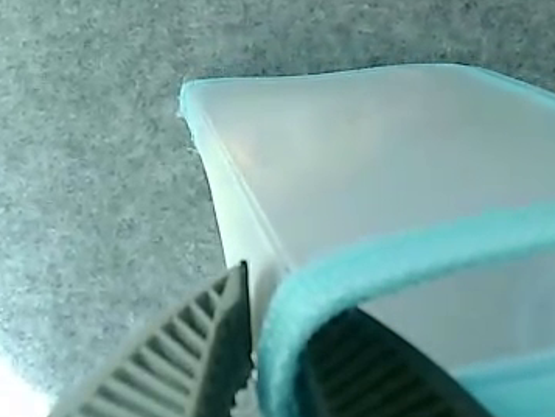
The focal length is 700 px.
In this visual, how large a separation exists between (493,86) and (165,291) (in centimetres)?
15.9

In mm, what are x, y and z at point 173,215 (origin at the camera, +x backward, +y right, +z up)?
(-300, -44, -3)

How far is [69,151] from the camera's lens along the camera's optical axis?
1.006 ft

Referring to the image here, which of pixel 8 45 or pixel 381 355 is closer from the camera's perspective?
pixel 381 355

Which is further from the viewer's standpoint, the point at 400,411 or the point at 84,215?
the point at 84,215

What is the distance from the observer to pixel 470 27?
0.293 meters

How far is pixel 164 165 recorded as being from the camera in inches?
11.89

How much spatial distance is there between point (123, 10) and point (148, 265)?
0.111 m

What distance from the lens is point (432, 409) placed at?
0.306 ft

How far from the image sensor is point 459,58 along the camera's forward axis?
293 millimetres

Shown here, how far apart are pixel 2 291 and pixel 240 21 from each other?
0.152 m

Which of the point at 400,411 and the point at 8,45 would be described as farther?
the point at 8,45

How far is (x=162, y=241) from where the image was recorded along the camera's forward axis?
300 millimetres

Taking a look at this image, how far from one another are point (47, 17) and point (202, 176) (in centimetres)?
9.8

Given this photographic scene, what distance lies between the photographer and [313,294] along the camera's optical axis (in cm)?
10.9

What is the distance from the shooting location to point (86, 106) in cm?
30.8

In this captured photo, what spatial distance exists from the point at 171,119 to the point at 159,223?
1.76 inches

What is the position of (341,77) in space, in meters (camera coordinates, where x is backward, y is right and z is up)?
(-0.291, 0.027, 0.055)

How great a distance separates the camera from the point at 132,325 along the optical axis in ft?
0.976

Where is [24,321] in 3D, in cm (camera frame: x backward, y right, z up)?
(-30.3, -10.5, -4.7)

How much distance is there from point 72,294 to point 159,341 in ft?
0.665
